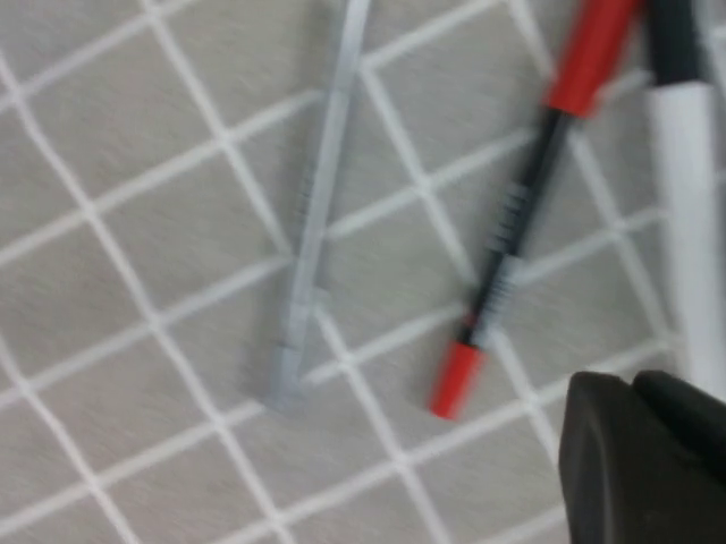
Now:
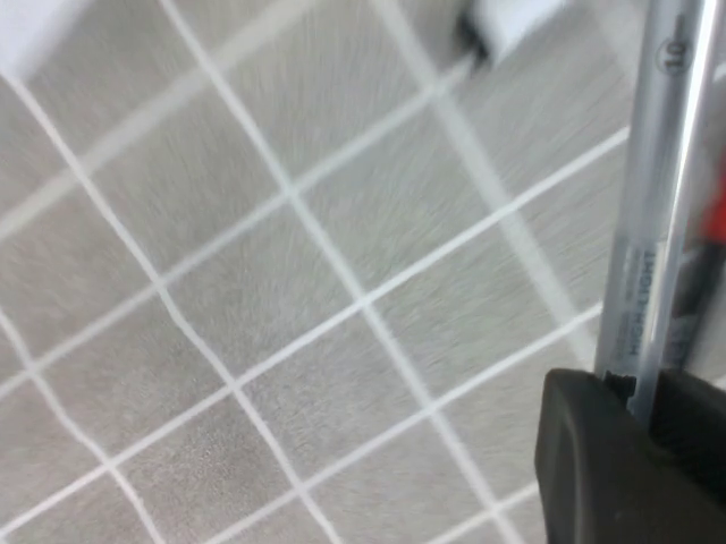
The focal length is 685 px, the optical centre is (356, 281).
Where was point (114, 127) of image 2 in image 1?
out of view
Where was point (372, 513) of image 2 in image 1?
[221, 355]
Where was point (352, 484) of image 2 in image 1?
[204, 325]
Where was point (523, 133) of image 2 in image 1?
out of view
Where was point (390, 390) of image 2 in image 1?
[249, 236]
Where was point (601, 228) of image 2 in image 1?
[460, 97]
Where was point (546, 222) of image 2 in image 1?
[409, 85]
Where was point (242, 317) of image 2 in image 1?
[107, 145]
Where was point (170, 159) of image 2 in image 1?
out of view
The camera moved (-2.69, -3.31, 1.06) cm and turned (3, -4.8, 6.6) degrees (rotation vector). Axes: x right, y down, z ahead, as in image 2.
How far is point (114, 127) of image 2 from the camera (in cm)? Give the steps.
Match in image 1: out of view, so can't triangulate
Depth ≈ 19.6 cm
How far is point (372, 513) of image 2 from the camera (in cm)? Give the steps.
Match in image 1: (221, 355)
Lens distortion: small
Without the rotation = (221, 355) rotated by (-3, 4.8, -6.6) degrees = (290, 402)
Parallax in y = 402 − 513 = -111 px
Pixels from centre = 402 − 281 = 121 px
Depth = (focal length × move down − pixels from centre × move ahead) ÷ parallax = (685 × (-3.31) − 121 × 1.06) ÷ (-111) = (-2267.35 − 128.26) ÷ (-111) = -2395.61 ÷ (-111) = 21.6 cm
